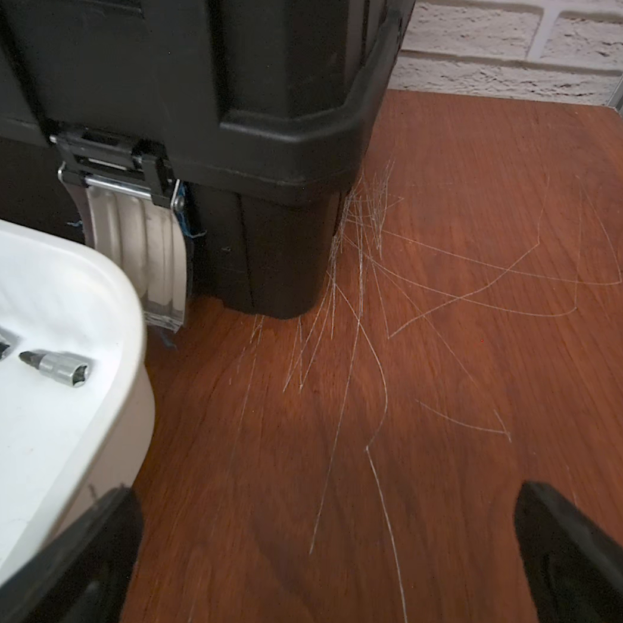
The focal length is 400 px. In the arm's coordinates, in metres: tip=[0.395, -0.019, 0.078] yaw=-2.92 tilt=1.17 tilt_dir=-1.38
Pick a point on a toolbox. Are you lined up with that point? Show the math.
Toolbox: at (125, 90)
Where the gripper would land if lowered vertically: (319, 559)
Offset right in the picture ≈ -0.067 m
Offset up in the picture ≈ 0.097 m
Picture right, in the arm's axes = (cos(yaw), sin(yaw)) = (cos(-2.92), sin(-2.92)) = (-0.976, -0.220)
Picture up, in the arm's axes = (-sin(yaw), cos(yaw)) = (0.220, -0.976)
Move = offset right × picture right + offset up × picture up = -0.067 × (-0.976, -0.220) + 0.097 × (0.220, -0.976) = (0.087, -0.080) m
Goal = tip + move = (0.395, -0.019) + (0.087, -0.080) = (0.482, -0.099) m
Distance to move = √(0.087² + (-0.080)²) = 0.118 m
Lined up (within 0.02 m)? 0.118 ≥ 0.02, so no
